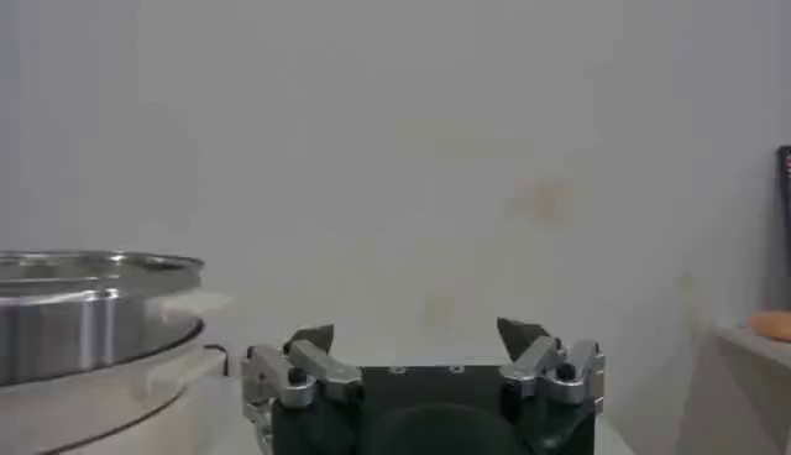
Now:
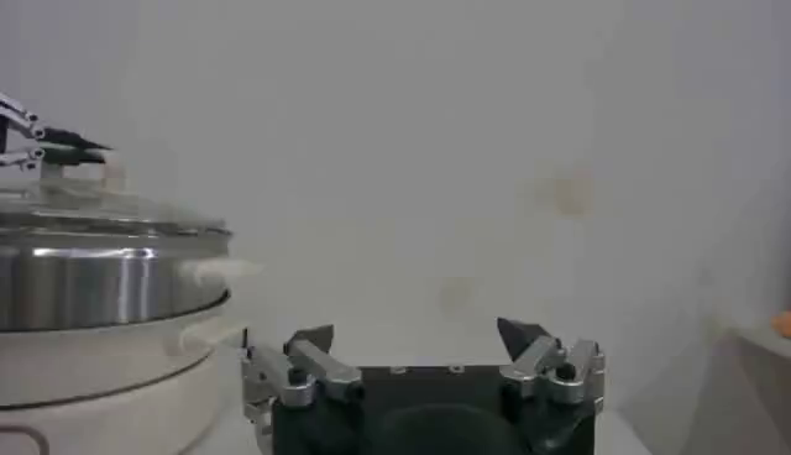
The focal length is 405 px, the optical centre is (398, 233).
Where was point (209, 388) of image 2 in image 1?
[186, 427]
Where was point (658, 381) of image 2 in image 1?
[644, 385]
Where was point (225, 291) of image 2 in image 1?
[197, 325]
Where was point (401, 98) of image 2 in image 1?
[373, 113]
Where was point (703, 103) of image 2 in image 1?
[672, 107]
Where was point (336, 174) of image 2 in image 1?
[312, 193]
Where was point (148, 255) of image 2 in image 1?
[112, 295]
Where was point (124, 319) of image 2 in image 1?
[85, 367]
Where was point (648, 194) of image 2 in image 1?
[624, 200]
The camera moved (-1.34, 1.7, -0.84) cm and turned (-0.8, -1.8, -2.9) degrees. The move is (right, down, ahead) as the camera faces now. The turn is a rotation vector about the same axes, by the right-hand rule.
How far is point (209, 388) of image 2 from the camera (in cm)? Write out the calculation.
Same point in image 1: (186, 427)
Lens distortion: small
With the camera's turn undone = (186, 427) rotated by (0.8, 1.8, 2.9) degrees = (194, 407)
Disparity in y = 407 - 388 = 19 px
Pixels from centre = 407 - 233 = 174 px
Depth = (focal length × move down - pixels from centre × move ahead) / disparity = (405 × 1.7 - 174 × (-0.84)) / 19 = (688.5 - (-146.16)) / 19 = 834.66 / 19 = 43.9 cm
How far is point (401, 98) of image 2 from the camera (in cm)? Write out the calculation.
Same point in image 1: (373, 113)
Lens distortion: small
With the camera's turn undone = (373, 113) rotated by (0.8, 1.8, 2.9) degrees = (392, 106)
Disparity in x = 392 - 401 = -9 px, too small to triangulate
Depth by eye ≈ 65.5 cm
